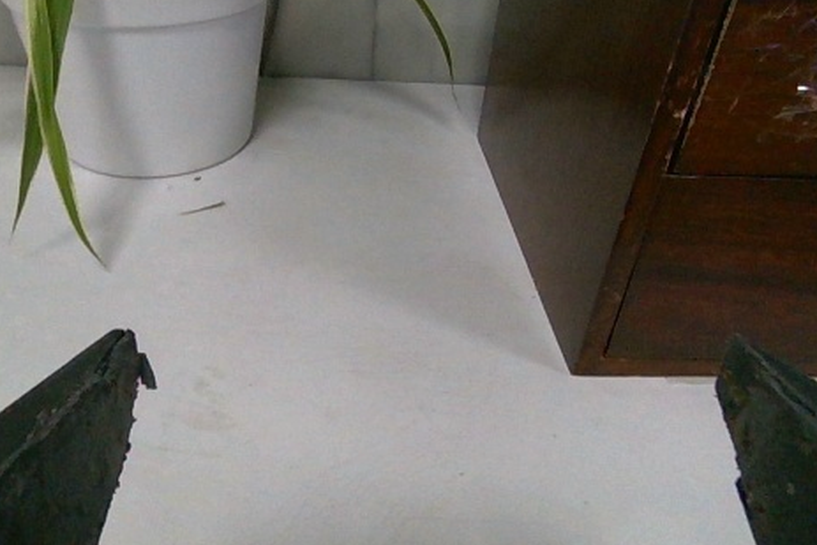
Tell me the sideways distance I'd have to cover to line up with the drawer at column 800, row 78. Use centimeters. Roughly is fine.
15 centimeters right.
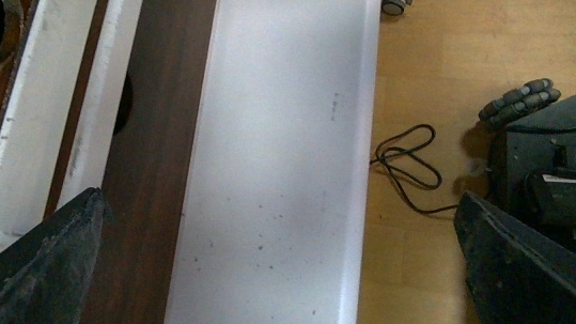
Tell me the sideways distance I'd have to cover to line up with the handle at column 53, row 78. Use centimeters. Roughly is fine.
8 centimeters left.
